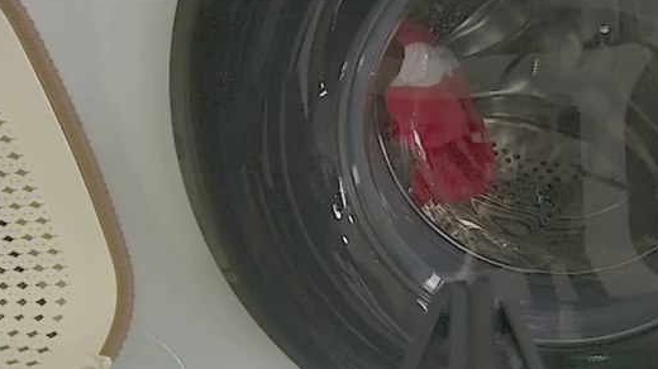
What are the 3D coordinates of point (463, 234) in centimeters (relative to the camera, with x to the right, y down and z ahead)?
(10.8, 4.1, 48.9)

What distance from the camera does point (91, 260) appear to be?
487mm

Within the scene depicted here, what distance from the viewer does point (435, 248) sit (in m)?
0.47

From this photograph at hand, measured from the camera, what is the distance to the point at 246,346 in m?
0.52

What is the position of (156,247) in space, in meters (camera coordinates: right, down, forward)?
(-0.125, 0.048, 0.506)

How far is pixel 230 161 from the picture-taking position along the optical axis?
405mm

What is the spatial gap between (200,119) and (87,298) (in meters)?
0.18

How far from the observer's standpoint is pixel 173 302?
1.727 ft

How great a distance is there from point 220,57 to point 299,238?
0.12 m

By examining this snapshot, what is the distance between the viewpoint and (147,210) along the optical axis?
49.4 cm

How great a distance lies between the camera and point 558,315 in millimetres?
424

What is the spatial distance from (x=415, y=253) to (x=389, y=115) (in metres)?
0.11

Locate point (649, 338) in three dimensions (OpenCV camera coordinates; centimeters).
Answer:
(21.6, 10.7, 38.1)

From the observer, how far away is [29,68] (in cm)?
44.2

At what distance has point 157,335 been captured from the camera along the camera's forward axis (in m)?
0.55
